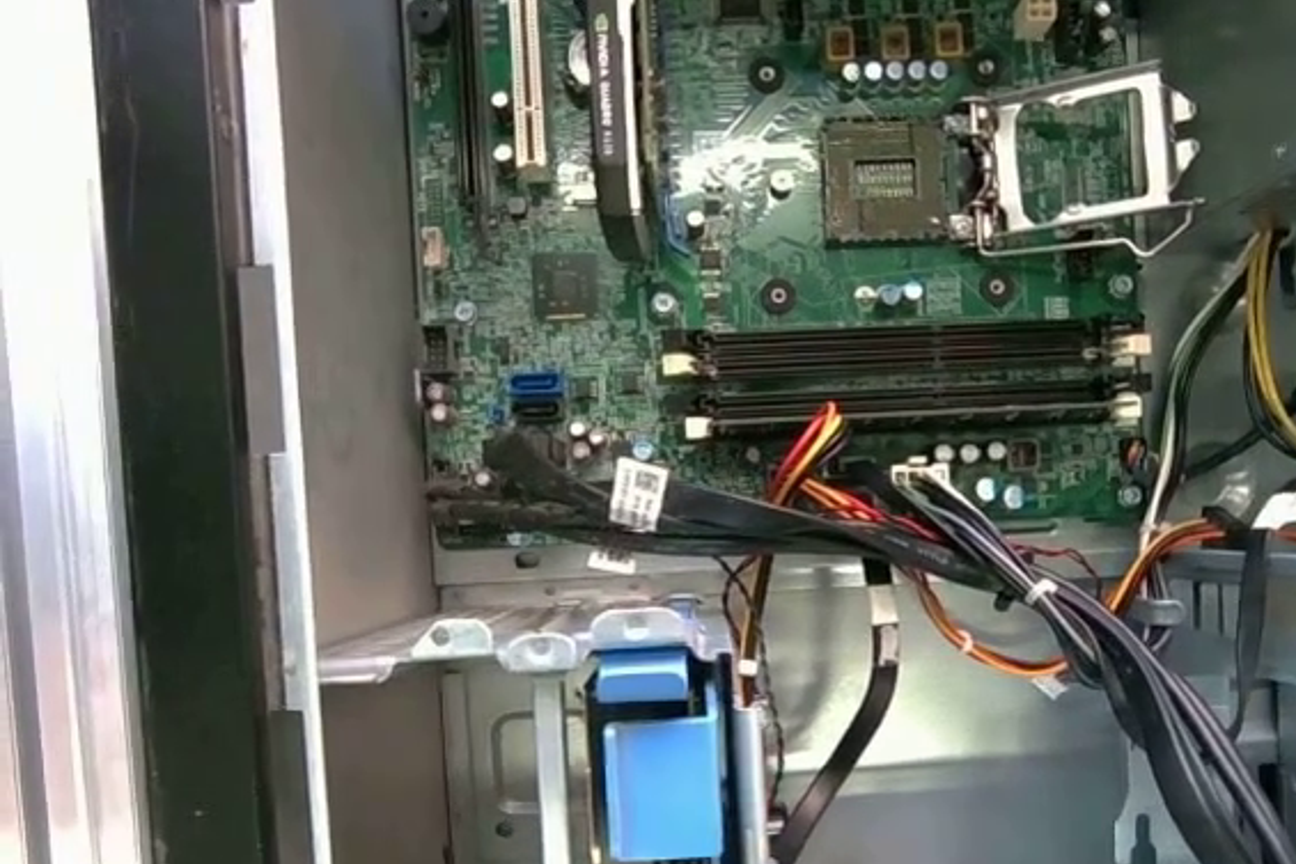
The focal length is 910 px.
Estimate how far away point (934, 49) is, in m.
0.305
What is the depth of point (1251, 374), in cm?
29.5
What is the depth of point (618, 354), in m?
0.306
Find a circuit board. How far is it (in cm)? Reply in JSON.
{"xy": [797, 260], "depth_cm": 30.7}
